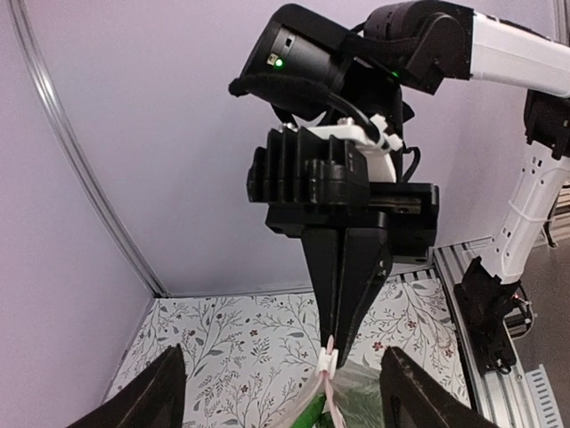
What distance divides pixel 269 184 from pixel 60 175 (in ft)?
2.195

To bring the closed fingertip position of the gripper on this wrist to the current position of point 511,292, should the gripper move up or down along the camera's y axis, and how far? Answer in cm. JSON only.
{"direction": "down", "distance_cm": 6.8}

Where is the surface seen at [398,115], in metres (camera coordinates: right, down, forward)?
(0.081, -0.066, 0.194)

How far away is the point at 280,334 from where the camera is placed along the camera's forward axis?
0.566 m

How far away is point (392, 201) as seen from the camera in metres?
0.156

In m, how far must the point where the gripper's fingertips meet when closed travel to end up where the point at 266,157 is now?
0.069

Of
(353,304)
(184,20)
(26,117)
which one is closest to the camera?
(353,304)

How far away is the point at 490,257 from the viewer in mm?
361

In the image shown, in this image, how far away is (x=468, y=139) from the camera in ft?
1.599

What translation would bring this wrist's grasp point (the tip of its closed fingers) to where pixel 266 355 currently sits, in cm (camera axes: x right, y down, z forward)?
(-3.0, 22.4, 44.0)

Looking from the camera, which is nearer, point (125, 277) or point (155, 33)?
point (155, 33)

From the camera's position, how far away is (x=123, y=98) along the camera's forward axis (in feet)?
1.695

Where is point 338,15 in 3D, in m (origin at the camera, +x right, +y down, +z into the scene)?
(0.088, -0.302, 0.402)

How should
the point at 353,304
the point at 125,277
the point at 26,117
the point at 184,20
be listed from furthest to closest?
the point at 125,277
the point at 26,117
the point at 184,20
the point at 353,304

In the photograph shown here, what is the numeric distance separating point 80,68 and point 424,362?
2.798ft

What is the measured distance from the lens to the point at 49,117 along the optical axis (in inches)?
20.45

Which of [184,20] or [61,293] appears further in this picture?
[61,293]

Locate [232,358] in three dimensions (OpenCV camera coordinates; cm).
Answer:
(-9.9, 29.2, 54.3)

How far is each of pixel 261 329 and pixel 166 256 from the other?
1.032ft

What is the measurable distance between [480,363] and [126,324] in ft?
2.517

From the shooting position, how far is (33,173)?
0.476 m

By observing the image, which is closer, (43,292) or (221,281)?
(43,292)

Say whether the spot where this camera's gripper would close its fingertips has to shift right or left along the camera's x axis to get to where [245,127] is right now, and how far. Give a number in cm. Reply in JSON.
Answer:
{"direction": "left", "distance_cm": 6.7}

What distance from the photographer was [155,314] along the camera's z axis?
700 mm

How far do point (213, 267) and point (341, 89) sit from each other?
0.615m

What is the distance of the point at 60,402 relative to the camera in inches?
15.99

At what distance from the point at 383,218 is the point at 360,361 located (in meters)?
0.420
